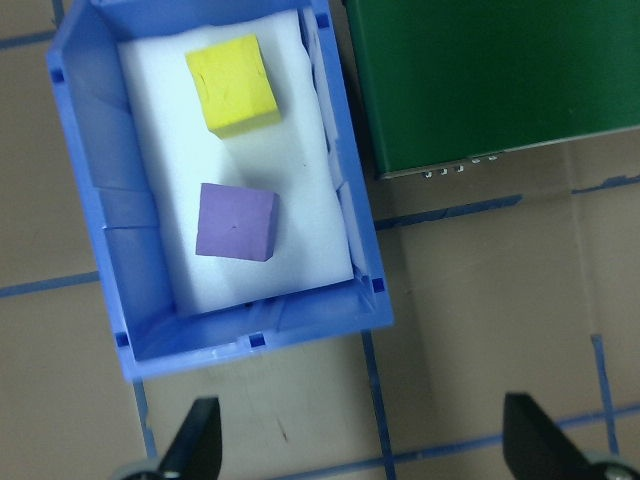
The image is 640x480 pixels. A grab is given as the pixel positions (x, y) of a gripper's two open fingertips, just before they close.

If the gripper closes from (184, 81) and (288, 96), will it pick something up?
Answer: Yes

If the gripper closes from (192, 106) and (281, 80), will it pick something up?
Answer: Yes

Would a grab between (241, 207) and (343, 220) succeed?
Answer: No

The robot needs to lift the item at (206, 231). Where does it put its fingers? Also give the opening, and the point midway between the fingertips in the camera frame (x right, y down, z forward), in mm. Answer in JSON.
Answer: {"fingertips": [[193, 218], [285, 229]], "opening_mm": 79, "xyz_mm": [-71, -14, 392]}

